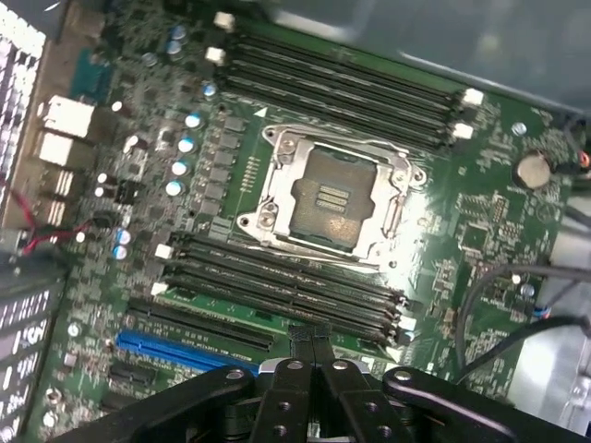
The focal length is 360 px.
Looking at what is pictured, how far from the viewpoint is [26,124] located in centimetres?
18.0

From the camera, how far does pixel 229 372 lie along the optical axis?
0.102 metres

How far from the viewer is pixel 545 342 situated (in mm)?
236

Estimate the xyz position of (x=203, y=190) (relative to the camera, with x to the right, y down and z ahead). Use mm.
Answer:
(-55, -21, 218)

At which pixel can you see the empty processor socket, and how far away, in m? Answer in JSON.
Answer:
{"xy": [330, 196], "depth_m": 0.218}

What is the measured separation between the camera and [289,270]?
0.218 m

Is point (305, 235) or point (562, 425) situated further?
point (562, 425)

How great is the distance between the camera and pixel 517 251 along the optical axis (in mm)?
225

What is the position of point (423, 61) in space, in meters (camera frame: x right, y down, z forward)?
(0.076, -0.097, 0.213)

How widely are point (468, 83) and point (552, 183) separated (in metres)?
0.082

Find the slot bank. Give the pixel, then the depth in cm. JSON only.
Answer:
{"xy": [276, 286], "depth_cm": 22.0}

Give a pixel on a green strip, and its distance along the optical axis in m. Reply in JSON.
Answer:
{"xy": [242, 313], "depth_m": 0.209}

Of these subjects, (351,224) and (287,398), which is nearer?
(287,398)

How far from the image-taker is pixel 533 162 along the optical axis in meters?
0.217

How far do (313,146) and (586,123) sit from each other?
16.6 centimetres

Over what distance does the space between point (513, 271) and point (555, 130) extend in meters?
0.093

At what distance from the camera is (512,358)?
226mm

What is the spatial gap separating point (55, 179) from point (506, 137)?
0.875 feet

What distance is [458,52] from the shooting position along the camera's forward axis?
0.194m

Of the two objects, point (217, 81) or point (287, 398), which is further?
point (217, 81)
